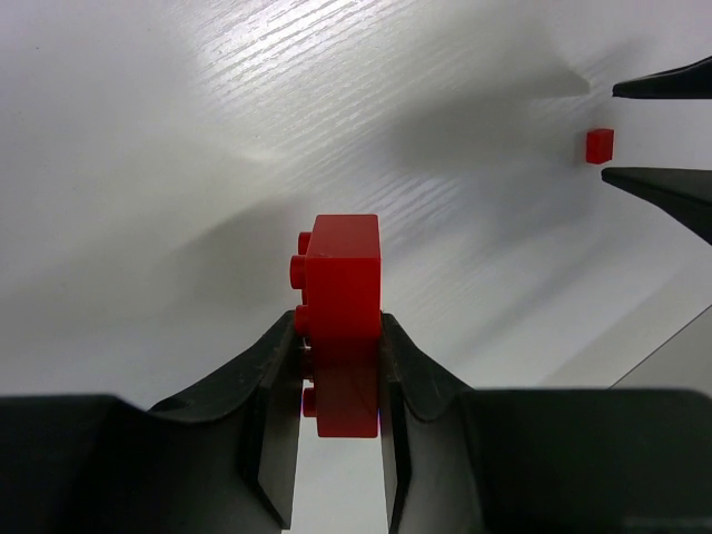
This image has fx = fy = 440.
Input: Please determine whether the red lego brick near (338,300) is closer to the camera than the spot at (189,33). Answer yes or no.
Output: yes
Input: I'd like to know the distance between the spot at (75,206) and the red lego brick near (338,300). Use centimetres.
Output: approx 10.1 cm
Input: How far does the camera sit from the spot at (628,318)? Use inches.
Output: Approximately 11.6 in.
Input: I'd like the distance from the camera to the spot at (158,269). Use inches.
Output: That's 6.5 in.
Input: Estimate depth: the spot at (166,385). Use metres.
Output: Approximately 0.183 m.
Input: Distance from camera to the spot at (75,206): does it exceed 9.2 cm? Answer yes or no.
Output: yes
